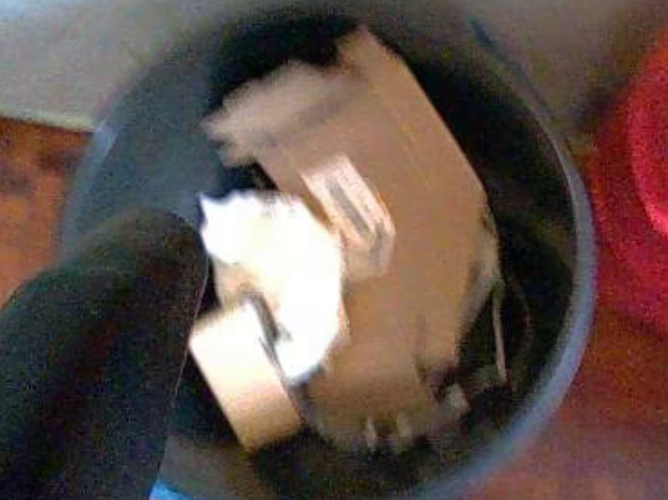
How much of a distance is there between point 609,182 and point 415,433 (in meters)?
0.205

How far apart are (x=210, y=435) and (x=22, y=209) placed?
1.321 feet

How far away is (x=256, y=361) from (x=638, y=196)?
0.836ft

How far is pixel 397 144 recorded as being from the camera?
49.6 centimetres

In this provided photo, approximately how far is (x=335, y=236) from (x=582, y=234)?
0.690 ft

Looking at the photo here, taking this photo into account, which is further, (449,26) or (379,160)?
(379,160)

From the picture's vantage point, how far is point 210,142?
52.5 centimetres

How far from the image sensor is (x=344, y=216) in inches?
21.88

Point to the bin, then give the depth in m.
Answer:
(373, 276), 0.523 m

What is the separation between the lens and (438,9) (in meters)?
0.457

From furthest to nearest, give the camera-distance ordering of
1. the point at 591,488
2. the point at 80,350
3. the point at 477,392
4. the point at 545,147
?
the point at 591,488 > the point at 477,392 > the point at 545,147 > the point at 80,350

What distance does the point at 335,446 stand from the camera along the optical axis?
0.508 metres

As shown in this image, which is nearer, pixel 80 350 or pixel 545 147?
pixel 80 350

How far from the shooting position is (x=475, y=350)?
473mm

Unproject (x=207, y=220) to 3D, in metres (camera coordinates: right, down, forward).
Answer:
(-0.093, -0.023, 0.562)

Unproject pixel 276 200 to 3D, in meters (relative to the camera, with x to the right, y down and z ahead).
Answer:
(-0.043, -0.038, 0.565)

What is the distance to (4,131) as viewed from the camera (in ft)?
2.560

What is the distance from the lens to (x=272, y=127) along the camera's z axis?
1.737ft
